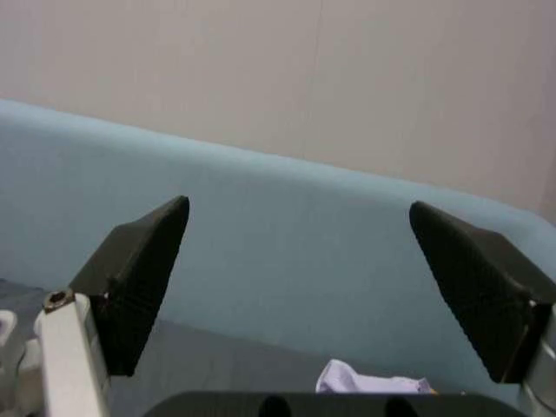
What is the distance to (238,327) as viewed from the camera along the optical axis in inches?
30.83

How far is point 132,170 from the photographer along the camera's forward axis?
29.51 inches

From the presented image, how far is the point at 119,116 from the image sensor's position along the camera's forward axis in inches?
33.93

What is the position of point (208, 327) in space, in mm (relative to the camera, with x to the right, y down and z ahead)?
(-190, 250, 789)

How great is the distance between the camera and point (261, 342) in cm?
73.5

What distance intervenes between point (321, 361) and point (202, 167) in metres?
0.482

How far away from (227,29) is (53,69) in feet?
1.788

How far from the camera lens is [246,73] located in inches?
32.04

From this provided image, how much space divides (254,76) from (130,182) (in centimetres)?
40.5

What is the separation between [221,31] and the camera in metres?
0.799

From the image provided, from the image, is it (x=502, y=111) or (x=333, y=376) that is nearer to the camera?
(x=333, y=376)

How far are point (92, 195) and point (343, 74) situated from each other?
74.0cm

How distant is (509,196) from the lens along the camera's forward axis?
2.670 feet

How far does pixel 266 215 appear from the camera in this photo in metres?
0.739

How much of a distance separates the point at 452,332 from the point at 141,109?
39.41 inches

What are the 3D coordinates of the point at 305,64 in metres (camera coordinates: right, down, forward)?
(0.083, -0.305, 0.797)

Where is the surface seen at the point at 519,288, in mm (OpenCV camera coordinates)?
(69, 17, 79)

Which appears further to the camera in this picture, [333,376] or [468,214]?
[468,214]

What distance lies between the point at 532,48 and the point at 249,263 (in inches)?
34.03

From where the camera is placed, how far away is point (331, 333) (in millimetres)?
765
